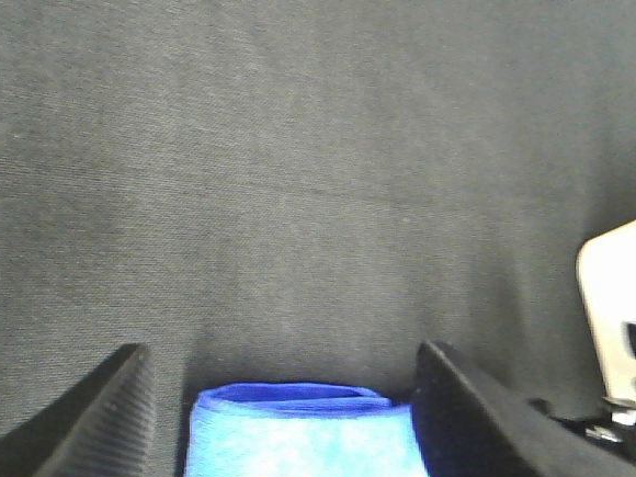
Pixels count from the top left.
How far in the gripper's pointing direction does the towel at column 302, row 454 lie beyond the fingertips? [cm] Roughly is fine.
~11 centimeters.
Left or right: where is the towel at column 302, row 454 relative to the jaws?
Right.
Using the camera on my hand, how far up or down is the towel at column 302, row 454 from where I point? [cm] Roughly is fine.
Down 12 centimeters.
